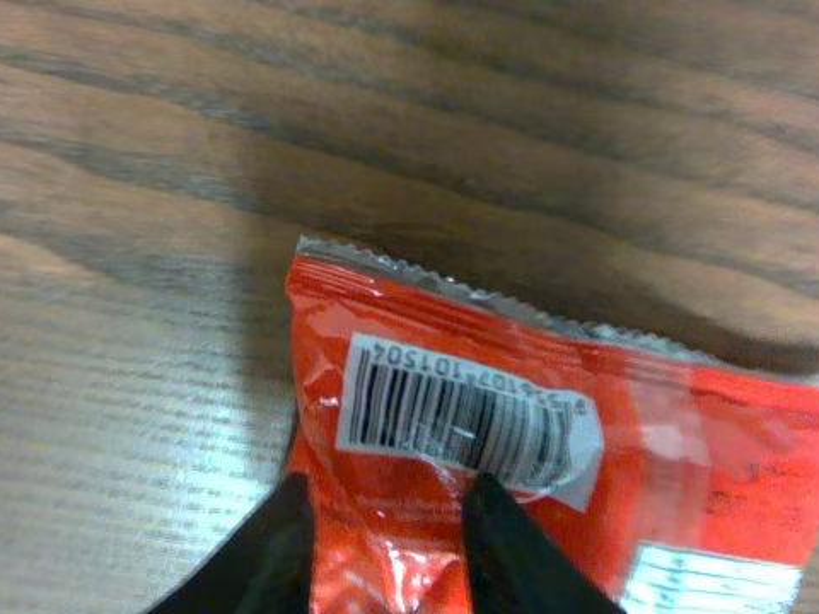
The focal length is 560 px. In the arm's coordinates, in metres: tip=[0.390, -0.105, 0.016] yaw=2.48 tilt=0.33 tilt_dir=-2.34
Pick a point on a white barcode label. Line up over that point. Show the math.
White barcode label: at (437, 408)
Where the gripper would land: (377, 503)
Offset right in the picture ≈ 0.010 m
Offset up in the picture ≈ 0.017 m
Picture right, in the arm's axes = (cos(yaw), sin(yaw)) = (cos(2.48), sin(2.48)) = (-0.789, 0.614)
Picture up, in the arm's axes = (-sin(yaw), cos(yaw)) = (-0.614, -0.789)
Move = offset right × picture right + offset up × picture up = 0.010 × (-0.789, 0.614) + 0.017 × (-0.614, -0.789) = (-0.018, -0.007) m
New position = tip + move = (0.390, -0.105) + (-0.018, -0.007) = (0.372, -0.112) m
Distance to move = √((-0.018)² + (-0.007)²) = 0.019 m
Lined up before the move (within 0.02 m)? 0.019 < 0.02, so yes
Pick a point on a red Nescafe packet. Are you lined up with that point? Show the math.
Red Nescafe packet: at (673, 457)
Where the gripper would land: (377, 503)
Offset right in the picture ≈ 0.054 m
Offset up in the picture ≈ 0.005 m
Picture right, in the arm's axes = (cos(yaw), sin(yaw)) = (cos(2.48), sin(2.48)) = (-0.789, 0.614)
Picture up, in the arm's axes = (-sin(yaw), cos(yaw)) = (-0.614, -0.789)
Move = offset right × picture right + offset up × picture up = 0.054 × (-0.789, 0.614) + 0.005 × (-0.614, -0.789) = (-0.046, 0.029) m
New position = tip + move = (0.390, -0.105) + (-0.046, 0.029) = (0.344, -0.076) m
Distance to move = √((-0.046)² + 0.029²) = 0.054 m
Lined up (within 0.02 m)? 0.054 ≥ 0.02, so no
